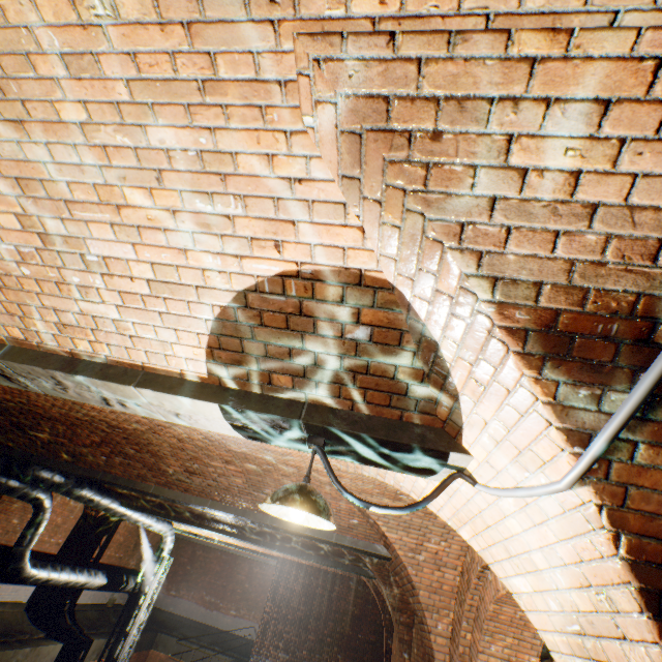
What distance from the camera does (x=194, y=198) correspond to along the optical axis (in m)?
1.51

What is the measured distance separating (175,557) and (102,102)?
1133 inches

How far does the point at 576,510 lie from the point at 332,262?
59.6 inches

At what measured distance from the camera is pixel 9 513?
38.5ft

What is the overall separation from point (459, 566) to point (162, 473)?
5.36 meters

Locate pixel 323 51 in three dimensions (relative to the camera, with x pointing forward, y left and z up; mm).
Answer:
(1028, 24, 869)

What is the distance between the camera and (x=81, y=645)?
13.3 meters

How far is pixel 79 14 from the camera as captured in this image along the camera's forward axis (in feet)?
3.70

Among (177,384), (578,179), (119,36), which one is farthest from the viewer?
(177,384)

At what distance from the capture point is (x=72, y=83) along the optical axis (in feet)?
4.25

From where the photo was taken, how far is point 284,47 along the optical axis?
1.06m

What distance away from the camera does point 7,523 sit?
1207cm

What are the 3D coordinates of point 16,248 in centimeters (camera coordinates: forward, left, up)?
(201, 191, 50)

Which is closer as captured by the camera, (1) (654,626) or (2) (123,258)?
(1) (654,626)

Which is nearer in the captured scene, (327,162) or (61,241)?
(327,162)

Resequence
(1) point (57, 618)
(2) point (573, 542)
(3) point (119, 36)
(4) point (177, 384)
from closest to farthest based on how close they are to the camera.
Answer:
(3) point (119, 36)
(2) point (573, 542)
(4) point (177, 384)
(1) point (57, 618)

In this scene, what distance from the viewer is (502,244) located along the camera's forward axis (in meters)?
1.20

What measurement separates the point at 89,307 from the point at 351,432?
6.21 ft

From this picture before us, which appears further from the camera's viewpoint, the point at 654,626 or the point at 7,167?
the point at 7,167

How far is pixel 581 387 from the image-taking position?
1286mm

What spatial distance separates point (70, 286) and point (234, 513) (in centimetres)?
568

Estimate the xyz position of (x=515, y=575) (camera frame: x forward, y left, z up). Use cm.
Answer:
(210, -117, -155)

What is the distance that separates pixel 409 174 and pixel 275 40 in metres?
0.60
